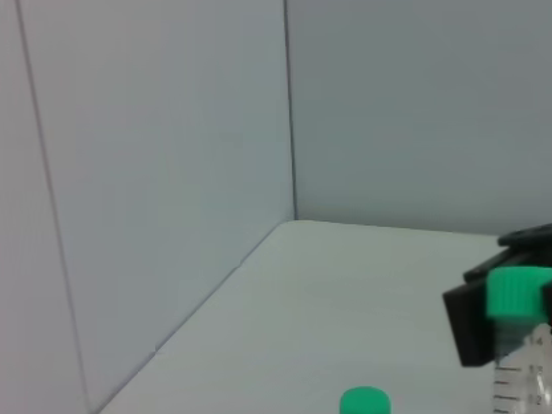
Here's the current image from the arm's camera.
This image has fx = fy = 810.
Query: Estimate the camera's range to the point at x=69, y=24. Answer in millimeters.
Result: 450
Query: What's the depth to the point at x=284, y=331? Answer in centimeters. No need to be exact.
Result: 61
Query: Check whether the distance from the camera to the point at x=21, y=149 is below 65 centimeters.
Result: Yes
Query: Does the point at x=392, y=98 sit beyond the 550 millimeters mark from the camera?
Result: Yes
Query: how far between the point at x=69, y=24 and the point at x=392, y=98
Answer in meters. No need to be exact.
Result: 0.36
